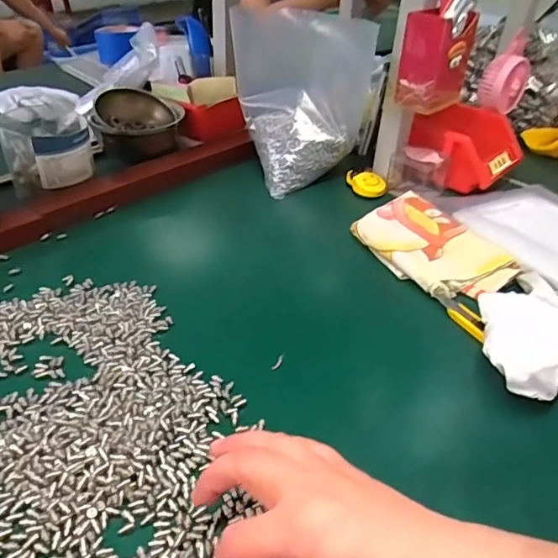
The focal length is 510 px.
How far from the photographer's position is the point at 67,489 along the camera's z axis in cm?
32.6

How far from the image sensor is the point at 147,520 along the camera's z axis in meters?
0.319

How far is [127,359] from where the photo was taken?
1.392 feet

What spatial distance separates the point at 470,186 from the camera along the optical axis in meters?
0.665

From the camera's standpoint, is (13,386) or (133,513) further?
(13,386)

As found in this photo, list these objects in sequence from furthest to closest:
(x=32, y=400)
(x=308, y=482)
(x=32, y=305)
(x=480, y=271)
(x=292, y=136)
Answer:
(x=292, y=136) > (x=480, y=271) > (x=32, y=305) > (x=32, y=400) > (x=308, y=482)

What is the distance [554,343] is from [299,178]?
38.0cm

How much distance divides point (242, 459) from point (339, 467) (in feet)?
0.171

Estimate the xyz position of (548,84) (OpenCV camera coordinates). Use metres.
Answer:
(0.428, -0.309, 0.818)

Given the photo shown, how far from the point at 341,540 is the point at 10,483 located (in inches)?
8.82

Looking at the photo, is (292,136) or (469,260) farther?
(292,136)

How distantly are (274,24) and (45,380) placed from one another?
49.4cm

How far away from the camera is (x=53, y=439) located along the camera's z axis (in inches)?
13.92

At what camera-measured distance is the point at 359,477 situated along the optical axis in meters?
0.268

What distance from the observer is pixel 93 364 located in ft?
1.378

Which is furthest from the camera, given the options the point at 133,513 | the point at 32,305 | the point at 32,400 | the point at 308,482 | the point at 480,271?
the point at 480,271

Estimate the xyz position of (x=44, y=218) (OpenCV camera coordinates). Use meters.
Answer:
(-0.257, -0.066, 0.563)

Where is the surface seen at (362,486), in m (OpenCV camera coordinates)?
(0.043, 0.106, 0.262)

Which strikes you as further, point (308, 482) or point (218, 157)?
point (218, 157)

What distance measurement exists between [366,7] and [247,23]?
848 millimetres

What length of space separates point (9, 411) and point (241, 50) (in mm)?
530

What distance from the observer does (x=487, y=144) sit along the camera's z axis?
28.01 inches

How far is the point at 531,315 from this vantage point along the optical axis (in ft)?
1.382
